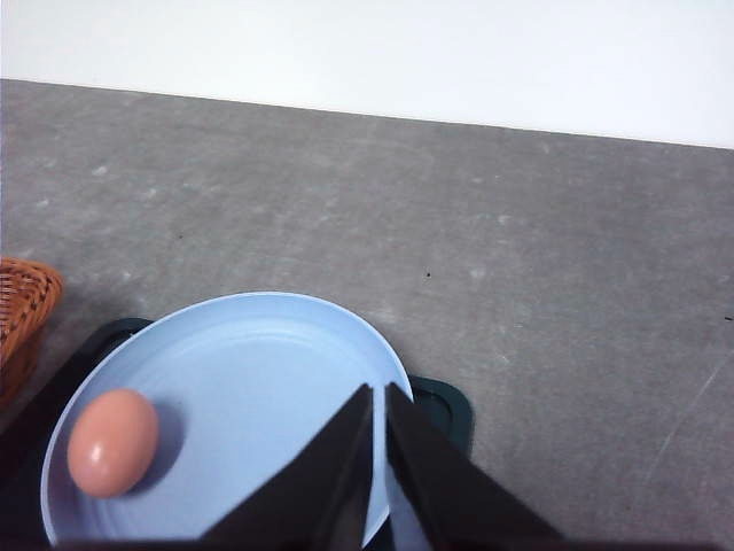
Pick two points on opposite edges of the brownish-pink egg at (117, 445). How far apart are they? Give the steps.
Physical size ~ 4.4 cm
Opposite edges: (75, 424), (151, 462)
Apparent size = sqrt((151 - 75)**2 + (462 - 424)**2) = 85 px
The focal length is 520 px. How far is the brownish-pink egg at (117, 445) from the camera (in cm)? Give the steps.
Distance from the camera = focal length * physical size / apparent size = 520 * 4.4 / 85 = 26.9 cm
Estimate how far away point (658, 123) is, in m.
0.583
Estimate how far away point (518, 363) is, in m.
0.356
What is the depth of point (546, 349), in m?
0.365
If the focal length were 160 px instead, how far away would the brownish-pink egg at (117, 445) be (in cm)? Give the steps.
Distance from the camera = focal length * physical size / apparent size = 160 * 4.4 / 85 = 8.3 cm
